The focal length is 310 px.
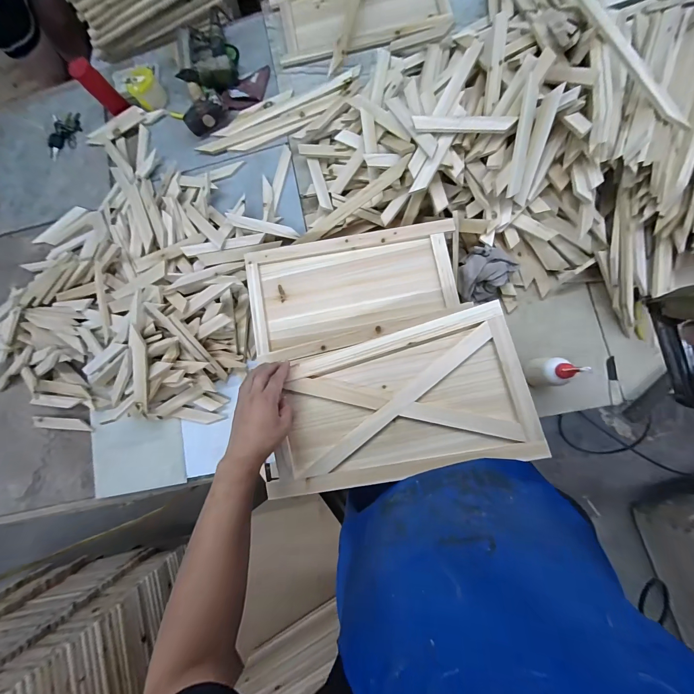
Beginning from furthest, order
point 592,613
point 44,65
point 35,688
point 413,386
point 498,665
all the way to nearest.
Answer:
point 44,65, point 35,688, point 413,386, point 592,613, point 498,665

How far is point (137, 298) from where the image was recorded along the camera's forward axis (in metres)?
0.65

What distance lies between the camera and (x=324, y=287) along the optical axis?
0.66 m

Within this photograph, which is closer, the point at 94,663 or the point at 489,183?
the point at 489,183

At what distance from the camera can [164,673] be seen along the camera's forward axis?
308mm

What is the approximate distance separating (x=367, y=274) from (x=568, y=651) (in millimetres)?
575

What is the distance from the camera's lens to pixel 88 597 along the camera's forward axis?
3.452 ft

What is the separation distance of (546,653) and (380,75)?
0.98 metres

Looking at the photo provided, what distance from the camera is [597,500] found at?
1.20 meters

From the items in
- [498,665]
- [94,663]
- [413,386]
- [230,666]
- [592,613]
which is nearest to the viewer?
[498,665]

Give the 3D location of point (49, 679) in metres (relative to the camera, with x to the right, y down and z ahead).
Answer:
(-0.731, 0.816, 0.755)

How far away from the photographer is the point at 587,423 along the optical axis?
3.972 feet

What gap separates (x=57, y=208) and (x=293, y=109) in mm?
741

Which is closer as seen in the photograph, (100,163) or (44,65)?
(100,163)

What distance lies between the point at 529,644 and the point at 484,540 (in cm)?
9.1

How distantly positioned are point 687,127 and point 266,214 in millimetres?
858

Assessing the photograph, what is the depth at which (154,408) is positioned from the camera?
750 mm

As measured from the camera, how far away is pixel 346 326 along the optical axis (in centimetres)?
65.0

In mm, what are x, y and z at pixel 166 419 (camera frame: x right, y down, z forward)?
(-449, 180, 764)

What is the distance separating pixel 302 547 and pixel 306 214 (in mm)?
1006

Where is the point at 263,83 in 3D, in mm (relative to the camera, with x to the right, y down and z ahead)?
(-223, -700, 818)

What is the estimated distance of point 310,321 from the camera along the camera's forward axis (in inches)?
26.07

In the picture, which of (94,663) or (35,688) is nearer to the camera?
(35,688)
